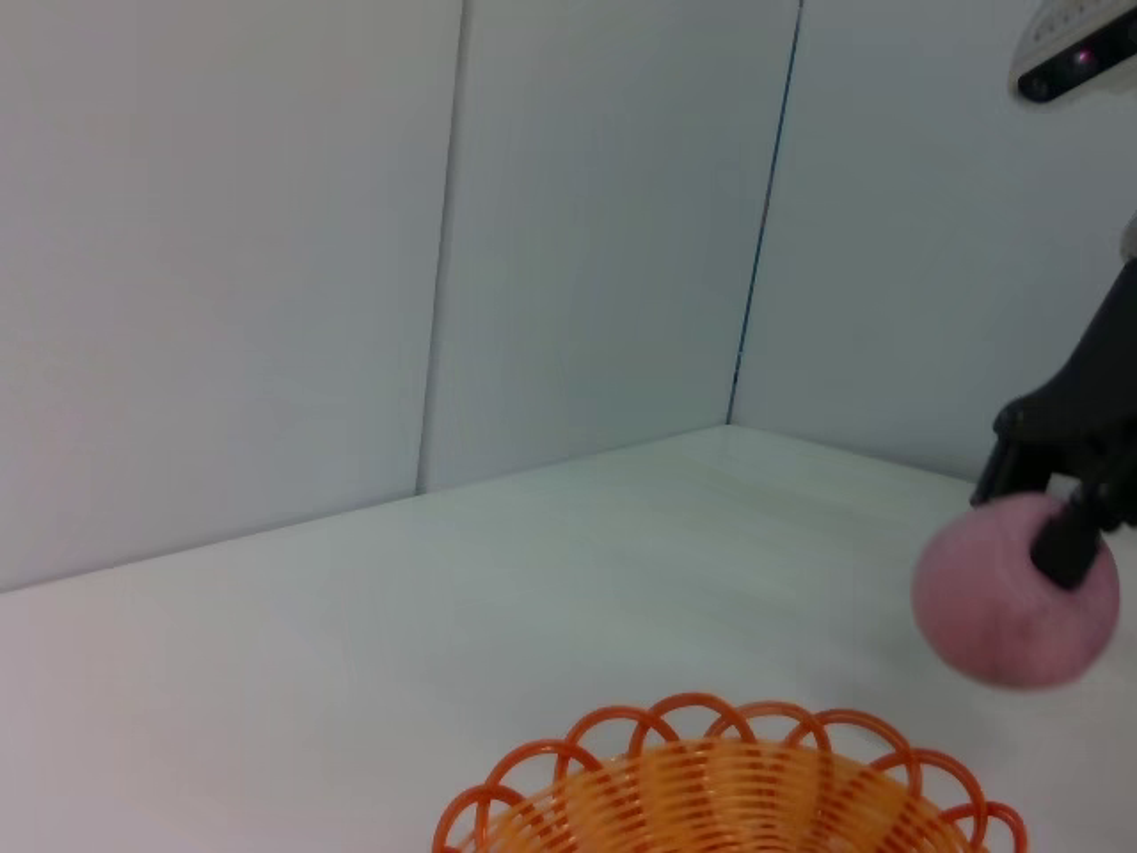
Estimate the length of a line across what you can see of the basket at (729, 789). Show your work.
Real size: about 13.2 cm
Edges: (492, 773), (969, 773)
Apparent size = 969 - 492 = 477 px
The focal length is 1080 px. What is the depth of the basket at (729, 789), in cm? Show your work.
Distance from the camera = focal length * real size / apparent size = 1080 * 13.2 / 477 = 29.9 cm
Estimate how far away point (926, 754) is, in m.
0.313
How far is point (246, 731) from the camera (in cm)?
36.5
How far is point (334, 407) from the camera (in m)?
0.553
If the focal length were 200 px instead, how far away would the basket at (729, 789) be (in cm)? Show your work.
Distance from the camera = focal length * real size / apparent size = 200 * 13.2 / 477 = 5.5 cm
